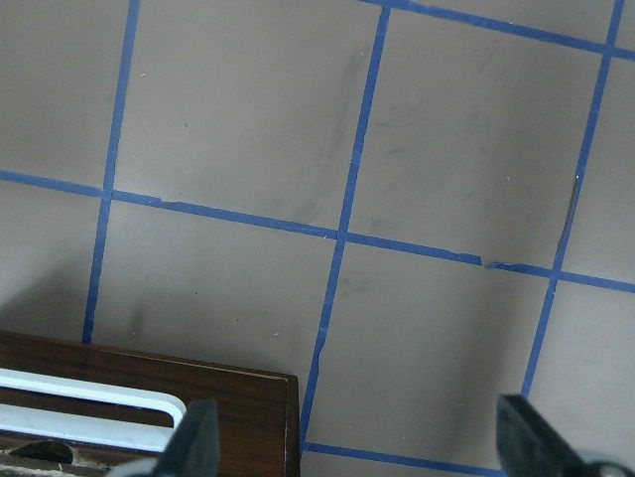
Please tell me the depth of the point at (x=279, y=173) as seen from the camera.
About 47.5 cm
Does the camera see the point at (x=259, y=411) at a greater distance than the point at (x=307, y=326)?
No
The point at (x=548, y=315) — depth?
About 50.9 cm
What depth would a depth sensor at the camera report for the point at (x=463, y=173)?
About 48.5 cm
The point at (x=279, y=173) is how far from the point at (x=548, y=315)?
About 33.4 cm
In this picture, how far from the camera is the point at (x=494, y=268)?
About 49.9 cm
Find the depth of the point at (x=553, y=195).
About 49.2 cm
